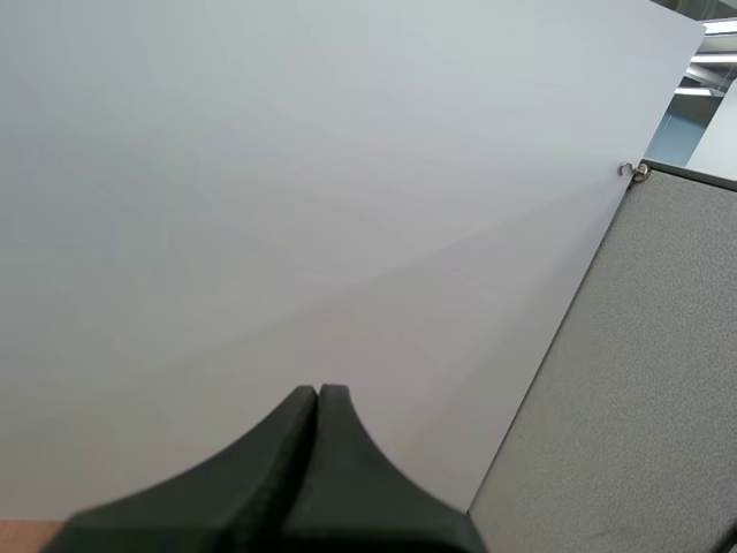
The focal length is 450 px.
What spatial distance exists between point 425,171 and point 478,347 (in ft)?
0.808

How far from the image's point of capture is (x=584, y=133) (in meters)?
0.481

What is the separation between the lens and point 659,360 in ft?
1.504

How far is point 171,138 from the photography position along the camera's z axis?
1.370ft

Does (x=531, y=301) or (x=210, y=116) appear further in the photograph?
(x=531, y=301)

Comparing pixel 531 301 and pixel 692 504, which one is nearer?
pixel 692 504

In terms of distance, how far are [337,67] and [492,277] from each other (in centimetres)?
29.2

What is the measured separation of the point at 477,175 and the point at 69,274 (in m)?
0.441

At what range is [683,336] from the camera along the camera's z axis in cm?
43.9

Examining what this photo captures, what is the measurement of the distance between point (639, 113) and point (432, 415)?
1.469 ft

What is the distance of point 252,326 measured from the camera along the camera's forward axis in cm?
51.8

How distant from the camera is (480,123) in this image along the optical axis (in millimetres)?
460

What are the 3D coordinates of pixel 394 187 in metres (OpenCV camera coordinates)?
(0.024, -0.099, 0.474)

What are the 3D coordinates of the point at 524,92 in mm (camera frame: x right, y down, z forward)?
(156, -193, 453)

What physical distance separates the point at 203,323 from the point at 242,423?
0.155m

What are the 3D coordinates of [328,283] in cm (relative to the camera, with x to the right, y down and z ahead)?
(-4.9, 0.3, 51.0)

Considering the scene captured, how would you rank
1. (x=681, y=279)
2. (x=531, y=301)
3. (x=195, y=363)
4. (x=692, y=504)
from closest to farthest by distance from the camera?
(x=692, y=504) < (x=681, y=279) < (x=195, y=363) < (x=531, y=301)

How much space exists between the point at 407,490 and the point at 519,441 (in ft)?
2.115

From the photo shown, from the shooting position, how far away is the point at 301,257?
49.1 centimetres

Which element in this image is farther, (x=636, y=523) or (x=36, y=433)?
(x=36, y=433)

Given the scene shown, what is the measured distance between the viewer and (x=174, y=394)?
542 millimetres

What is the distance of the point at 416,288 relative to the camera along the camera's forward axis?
53.1 cm

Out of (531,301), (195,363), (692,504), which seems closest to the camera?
(692,504)
